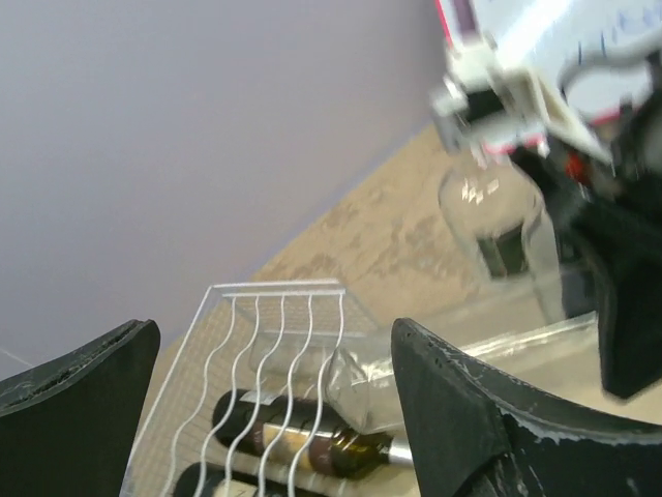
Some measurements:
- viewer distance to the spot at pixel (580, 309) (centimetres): 28
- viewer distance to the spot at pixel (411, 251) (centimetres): 65
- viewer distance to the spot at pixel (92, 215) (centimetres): 63
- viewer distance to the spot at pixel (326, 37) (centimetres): 67
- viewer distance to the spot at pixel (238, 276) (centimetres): 80
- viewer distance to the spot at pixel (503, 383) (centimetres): 9
